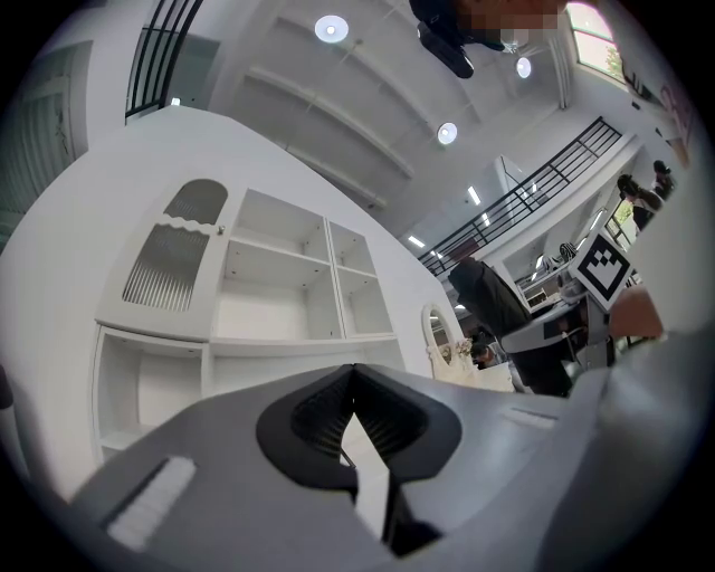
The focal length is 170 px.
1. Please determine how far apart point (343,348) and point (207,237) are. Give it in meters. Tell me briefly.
Straight line: 0.62 metres.
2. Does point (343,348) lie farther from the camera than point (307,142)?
no
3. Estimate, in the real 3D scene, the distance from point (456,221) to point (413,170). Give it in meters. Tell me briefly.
2.44 metres
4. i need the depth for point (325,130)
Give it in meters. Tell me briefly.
3.48 metres or so.
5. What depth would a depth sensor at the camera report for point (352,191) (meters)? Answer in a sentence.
I'd estimate 5.09 metres.
